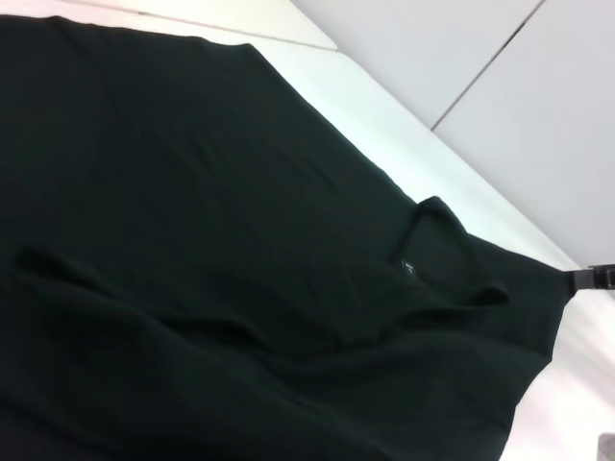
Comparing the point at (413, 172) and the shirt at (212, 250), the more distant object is the point at (413, 172).
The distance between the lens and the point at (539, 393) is 48.1 centimeters.
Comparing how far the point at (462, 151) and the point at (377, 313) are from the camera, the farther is the point at (462, 151).
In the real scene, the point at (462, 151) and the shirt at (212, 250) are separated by 67.5 centimeters, point to point.
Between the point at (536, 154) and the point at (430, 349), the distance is 59.1 centimeters.
